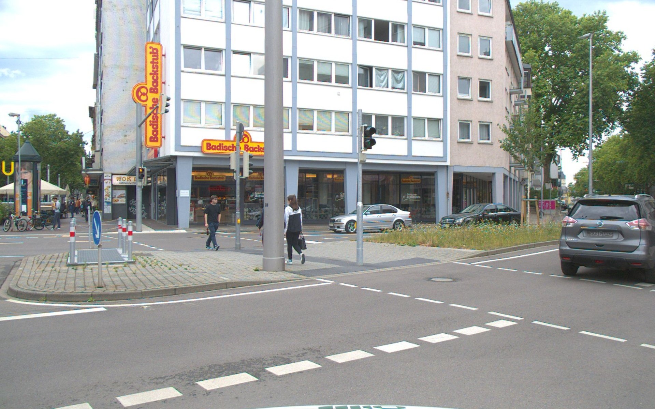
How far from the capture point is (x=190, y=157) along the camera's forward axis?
98.1 feet

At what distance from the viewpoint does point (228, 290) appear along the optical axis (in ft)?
32.4

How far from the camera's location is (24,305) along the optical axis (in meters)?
8.52

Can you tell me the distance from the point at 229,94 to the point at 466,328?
84.5 feet

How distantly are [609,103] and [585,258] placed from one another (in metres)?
66.4

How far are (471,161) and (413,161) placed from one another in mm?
4891

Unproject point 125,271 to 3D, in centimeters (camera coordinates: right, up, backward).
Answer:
(-448, -145, -1188)

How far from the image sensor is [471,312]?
7.93 m

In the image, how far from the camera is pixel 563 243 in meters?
11.0

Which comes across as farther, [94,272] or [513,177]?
[513,177]

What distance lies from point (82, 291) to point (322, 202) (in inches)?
1166

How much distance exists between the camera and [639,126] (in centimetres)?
7313

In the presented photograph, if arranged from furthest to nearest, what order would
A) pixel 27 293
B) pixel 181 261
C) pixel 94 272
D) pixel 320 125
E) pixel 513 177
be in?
pixel 513 177 > pixel 320 125 > pixel 181 261 > pixel 94 272 > pixel 27 293

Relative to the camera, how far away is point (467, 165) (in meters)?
37.4

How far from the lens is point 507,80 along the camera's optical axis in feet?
138

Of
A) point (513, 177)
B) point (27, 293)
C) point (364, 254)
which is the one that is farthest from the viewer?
point (513, 177)

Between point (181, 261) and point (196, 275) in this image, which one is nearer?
point (196, 275)

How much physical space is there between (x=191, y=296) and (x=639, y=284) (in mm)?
8381

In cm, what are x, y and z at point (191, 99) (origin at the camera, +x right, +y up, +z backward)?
(-764, 527, -2974)

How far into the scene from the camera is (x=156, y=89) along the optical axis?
102ft

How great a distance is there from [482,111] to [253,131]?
1638 cm

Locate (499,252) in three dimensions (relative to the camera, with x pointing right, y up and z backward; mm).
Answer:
(4915, -1450, -16193)

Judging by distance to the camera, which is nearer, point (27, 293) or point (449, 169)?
point (27, 293)
